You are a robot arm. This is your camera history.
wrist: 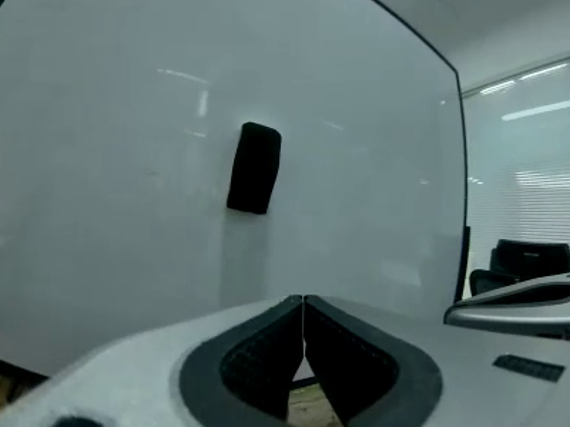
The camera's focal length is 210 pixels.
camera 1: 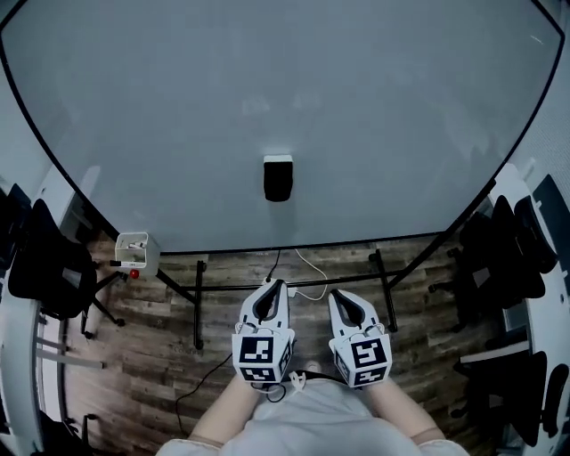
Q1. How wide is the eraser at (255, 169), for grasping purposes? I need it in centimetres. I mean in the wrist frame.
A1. 5.3 cm.

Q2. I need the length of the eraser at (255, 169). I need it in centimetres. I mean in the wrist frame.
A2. 11.2 cm.

